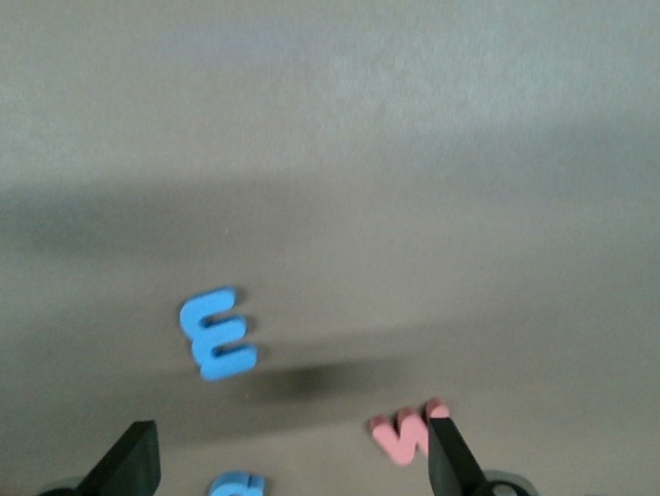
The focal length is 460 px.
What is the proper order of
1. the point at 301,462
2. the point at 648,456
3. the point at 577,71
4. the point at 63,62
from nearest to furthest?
the point at 63,62 → the point at 577,71 → the point at 301,462 → the point at 648,456

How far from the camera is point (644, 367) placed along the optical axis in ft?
0.72

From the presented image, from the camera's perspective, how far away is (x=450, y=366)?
0.21 m

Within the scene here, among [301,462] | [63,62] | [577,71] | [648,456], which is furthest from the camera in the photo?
[648,456]

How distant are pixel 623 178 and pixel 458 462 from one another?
15.1cm

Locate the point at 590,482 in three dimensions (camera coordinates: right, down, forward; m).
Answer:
(0.134, 0.121, 0.232)

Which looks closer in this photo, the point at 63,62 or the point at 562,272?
the point at 63,62

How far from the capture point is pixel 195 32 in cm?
17.0

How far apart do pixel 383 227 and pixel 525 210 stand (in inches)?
2.46

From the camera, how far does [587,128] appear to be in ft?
0.64

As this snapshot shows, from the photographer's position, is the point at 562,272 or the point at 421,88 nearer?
the point at 421,88

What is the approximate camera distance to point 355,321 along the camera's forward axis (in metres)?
0.20

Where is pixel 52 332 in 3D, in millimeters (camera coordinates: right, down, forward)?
(-116, 35, 188)

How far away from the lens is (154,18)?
0.17 m

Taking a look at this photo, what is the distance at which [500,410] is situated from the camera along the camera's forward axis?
218mm

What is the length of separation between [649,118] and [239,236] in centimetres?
18.0

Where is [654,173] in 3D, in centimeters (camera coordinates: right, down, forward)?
(14.2, -3.3, 20.1)

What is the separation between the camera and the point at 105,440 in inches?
7.87

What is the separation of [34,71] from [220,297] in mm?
108

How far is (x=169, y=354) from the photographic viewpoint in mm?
195

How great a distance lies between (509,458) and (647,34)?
198 millimetres

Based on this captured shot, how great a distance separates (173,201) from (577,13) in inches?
6.98

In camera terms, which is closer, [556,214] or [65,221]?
[65,221]
